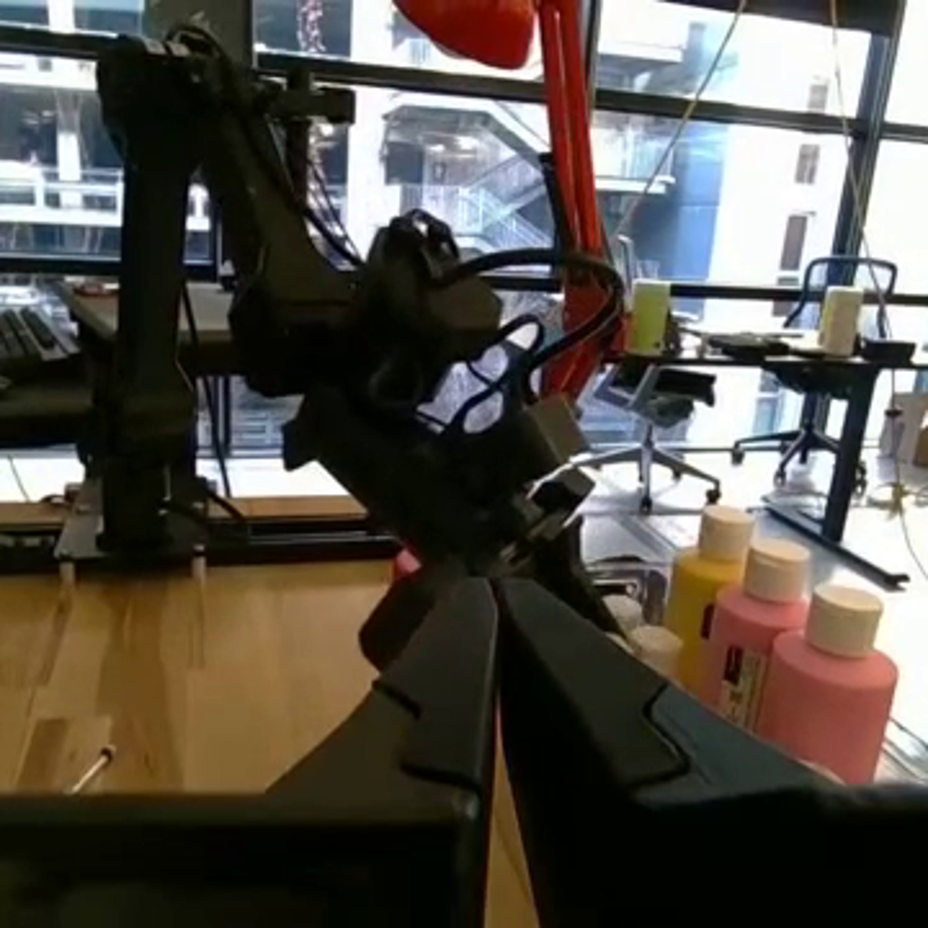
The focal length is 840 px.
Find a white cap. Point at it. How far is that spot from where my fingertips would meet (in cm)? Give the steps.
Where the fingertips would meet: pixel (508, 607), depth ≈ 10.9 cm
White cap: pixel (841, 622), depth ≈ 33.9 cm
Ahead = object depth - fingertip depth = 33.9 - 10.9 = 23.0 cm
Right of the fingertips ≈ 15.8 cm
Down from the fingertips ≈ 4.6 cm
Distance = √(ahead² + right² + down²) = √(23.0² + 15.8² + 4.6²) = 28.3 cm
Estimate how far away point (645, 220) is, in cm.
367.7
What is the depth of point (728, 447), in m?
3.869
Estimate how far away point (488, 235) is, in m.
3.546
